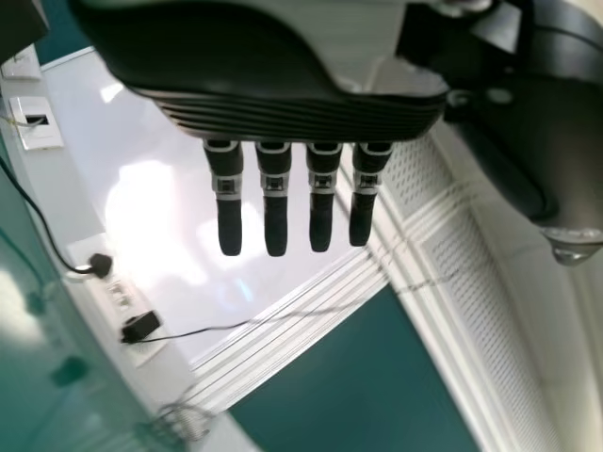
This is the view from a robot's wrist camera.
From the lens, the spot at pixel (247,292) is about 65.3 centimetres away.
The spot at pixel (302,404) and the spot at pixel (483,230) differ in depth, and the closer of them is the spot at pixel (302,404).
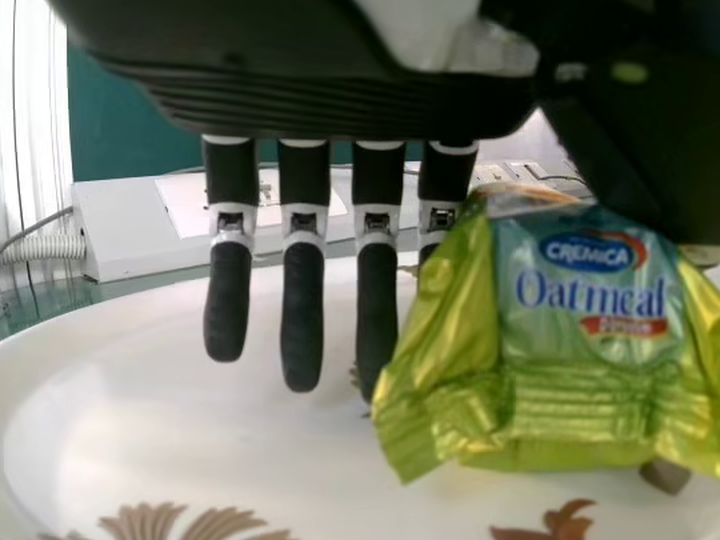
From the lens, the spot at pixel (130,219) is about 42.7 centimetres away.
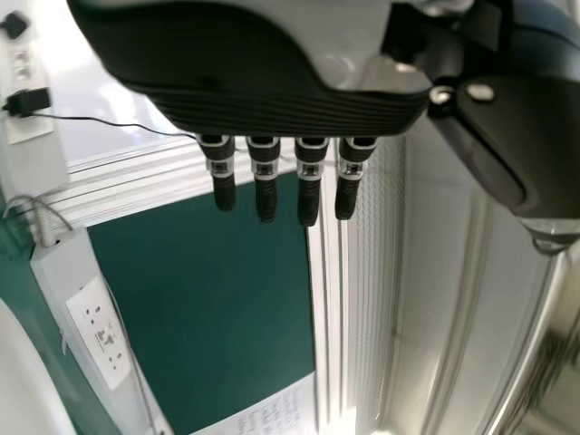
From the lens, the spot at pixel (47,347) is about 38.9 centimetres away.
